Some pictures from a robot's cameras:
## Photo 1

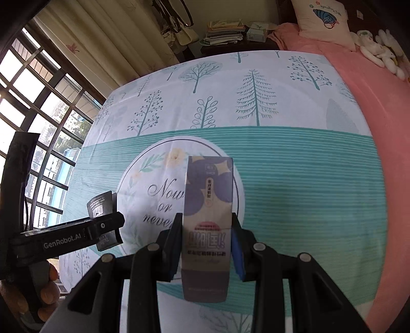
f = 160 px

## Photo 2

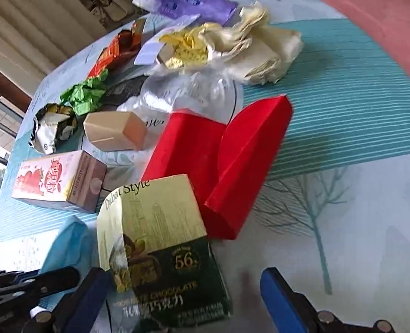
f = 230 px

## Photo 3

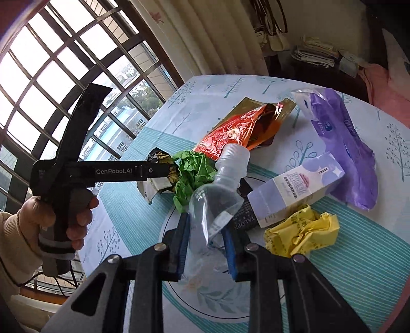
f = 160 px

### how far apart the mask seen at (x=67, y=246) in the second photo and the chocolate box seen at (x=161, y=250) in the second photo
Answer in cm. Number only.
9.7

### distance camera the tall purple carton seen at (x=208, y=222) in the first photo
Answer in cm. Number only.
10.1

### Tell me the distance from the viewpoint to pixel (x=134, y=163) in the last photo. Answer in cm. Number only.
14.9

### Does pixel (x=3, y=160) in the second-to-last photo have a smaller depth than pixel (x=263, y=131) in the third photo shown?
No.

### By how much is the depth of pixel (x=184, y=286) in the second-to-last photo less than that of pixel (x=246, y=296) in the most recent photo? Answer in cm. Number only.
2.5

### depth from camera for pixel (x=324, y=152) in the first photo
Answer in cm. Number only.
15.3

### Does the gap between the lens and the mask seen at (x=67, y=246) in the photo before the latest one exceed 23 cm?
No.

